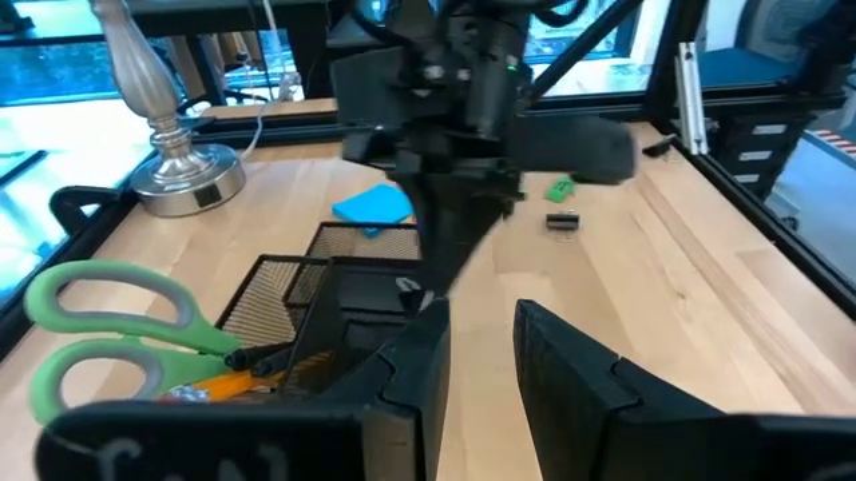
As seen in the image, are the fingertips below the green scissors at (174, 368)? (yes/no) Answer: No.
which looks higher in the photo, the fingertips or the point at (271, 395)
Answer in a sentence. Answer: The fingertips are higher in the photo.
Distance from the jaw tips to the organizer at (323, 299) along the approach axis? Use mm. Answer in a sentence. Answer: For the fingertips to be even with the organizer at (323, 299), the arm must advance 160mm.
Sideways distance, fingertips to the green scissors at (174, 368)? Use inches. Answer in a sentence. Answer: The lateral move that lines the hand up with the green scissors at (174, 368) is 5in to the left.
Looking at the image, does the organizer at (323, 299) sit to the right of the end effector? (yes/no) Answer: no
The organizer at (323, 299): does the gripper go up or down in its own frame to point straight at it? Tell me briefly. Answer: Move the gripper down.
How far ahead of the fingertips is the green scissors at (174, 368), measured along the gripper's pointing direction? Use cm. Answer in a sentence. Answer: The remaining forward travel before the fingers are even with the green scissors at (174, 368) is 7cm.
